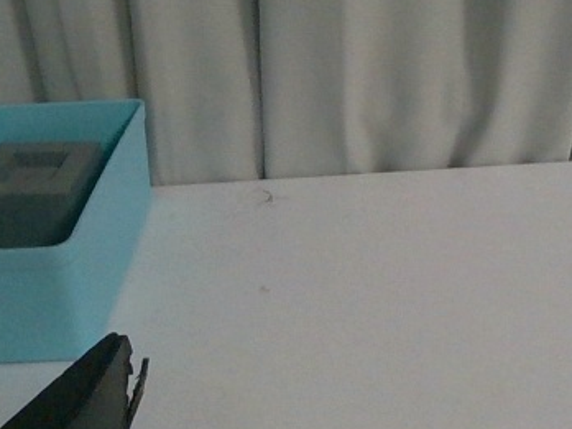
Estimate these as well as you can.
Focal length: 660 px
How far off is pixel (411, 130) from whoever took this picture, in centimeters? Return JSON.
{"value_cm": 64.2}
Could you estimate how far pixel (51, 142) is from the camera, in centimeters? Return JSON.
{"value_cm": 57.2}
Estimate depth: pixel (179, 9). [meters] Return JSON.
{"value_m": 0.557}
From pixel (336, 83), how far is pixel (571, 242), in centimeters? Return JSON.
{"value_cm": 25.1}
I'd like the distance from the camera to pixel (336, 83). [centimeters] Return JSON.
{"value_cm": 59.9}
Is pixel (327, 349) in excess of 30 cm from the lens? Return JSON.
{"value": true}
